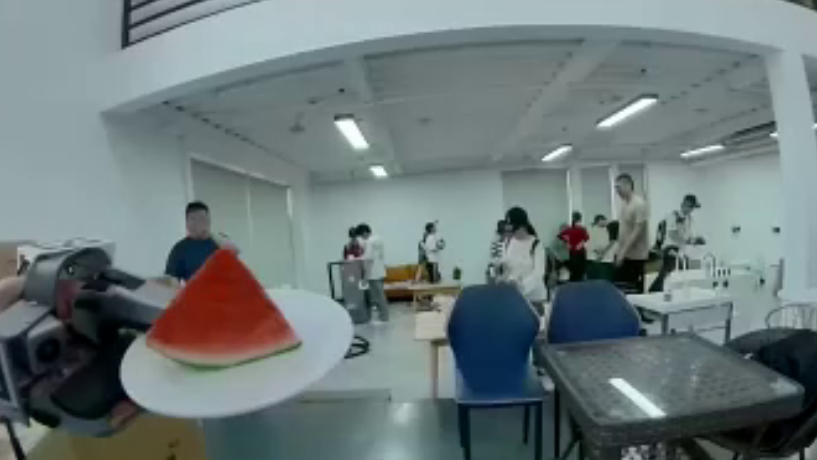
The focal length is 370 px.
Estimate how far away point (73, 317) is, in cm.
21.3
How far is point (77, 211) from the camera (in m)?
2.16
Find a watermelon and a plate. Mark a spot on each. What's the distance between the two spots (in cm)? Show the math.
Watermelon: at (221, 315), depth ≈ 21.8 cm
Plate: at (298, 372), depth ≈ 21.3 cm
Gap across the image ≈ 5.9 cm
Depth gap = 21.8 − 21.3 = 0.5 cm
Total distance = √(gap across the image² + depth gap²) = √(5.9² + 0.5²) = 5.9 cm
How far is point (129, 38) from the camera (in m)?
2.34
